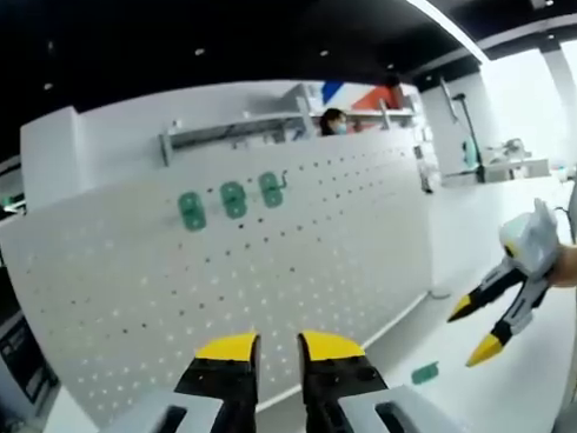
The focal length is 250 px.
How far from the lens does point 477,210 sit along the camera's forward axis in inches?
37.56

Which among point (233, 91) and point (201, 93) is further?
point (233, 91)

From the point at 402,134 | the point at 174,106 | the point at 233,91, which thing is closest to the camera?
the point at 402,134

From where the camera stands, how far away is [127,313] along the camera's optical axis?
0.230 meters

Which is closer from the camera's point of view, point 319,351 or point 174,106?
point 319,351

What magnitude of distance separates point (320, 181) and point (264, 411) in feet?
1.187

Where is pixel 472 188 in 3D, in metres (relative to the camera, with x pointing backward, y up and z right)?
(-1.395, 0.189, 1.290)

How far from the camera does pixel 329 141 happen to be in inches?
14.34

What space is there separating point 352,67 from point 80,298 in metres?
4.054

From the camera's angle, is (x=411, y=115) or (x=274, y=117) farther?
(x=411, y=115)

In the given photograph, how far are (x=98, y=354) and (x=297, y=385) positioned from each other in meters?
0.297

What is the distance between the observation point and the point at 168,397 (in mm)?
54

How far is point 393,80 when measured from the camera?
3990 mm

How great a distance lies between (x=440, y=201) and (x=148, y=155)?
2.690m

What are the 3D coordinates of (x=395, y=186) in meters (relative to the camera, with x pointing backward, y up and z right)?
(-0.438, 0.056, 0.200)

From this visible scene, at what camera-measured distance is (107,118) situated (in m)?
2.073

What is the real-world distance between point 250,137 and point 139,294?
2.902 meters

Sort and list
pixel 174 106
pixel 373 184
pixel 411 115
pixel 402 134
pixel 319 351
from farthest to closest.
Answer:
pixel 411 115 > pixel 174 106 > pixel 402 134 > pixel 373 184 > pixel 319 351

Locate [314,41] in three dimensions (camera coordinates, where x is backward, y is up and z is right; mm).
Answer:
(-2489, 2111, 351)

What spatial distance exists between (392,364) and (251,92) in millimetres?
3217

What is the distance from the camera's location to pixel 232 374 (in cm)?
7.4

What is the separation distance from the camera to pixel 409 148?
46.8 centimetres

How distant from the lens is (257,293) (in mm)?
308
